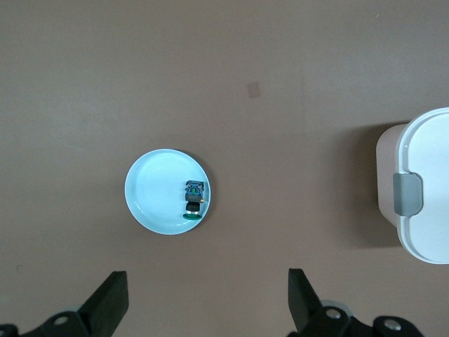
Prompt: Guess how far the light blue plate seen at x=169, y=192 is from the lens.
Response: 0.588 m

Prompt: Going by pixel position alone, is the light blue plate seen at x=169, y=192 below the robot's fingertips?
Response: no

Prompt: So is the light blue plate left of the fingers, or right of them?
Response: left

